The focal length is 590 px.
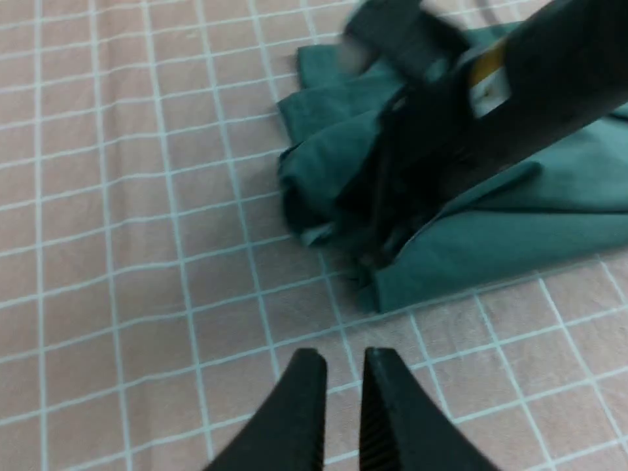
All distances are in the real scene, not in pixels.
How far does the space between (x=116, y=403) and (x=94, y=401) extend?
0.54 inches

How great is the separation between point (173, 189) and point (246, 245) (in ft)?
0.252

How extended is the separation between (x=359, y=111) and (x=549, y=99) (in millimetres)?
229

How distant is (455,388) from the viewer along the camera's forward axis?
37.1cm

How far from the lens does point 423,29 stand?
303 mm

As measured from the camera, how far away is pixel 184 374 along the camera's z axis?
378 mm

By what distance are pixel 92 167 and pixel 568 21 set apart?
35.4 cm

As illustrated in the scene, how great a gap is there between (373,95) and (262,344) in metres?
0.230

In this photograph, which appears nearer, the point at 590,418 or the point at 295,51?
the point at 590,418

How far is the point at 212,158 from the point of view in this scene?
1.543 ft

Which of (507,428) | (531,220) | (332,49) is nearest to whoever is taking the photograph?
(507,428)

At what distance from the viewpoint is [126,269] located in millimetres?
418

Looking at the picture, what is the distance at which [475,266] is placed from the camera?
387 millimetres

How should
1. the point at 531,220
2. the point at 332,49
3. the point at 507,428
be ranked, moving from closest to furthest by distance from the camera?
the point at 507,428 → the point at 531,220 → the point at 332,49

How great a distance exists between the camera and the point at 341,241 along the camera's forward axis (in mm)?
405

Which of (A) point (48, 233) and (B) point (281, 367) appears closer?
(B) point (281, 367)

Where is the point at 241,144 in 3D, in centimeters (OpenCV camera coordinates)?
(-5.8, -7.3, 47.8)

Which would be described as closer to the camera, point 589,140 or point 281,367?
point 281,367

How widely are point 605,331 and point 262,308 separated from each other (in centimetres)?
23.1

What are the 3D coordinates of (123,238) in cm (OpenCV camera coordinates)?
(-13.6, 0.2, 43.1)

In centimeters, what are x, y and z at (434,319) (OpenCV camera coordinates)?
(8.2, 5.7, 39.6)

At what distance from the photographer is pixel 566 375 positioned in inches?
14.78

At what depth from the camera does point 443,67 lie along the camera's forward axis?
30.6 cm
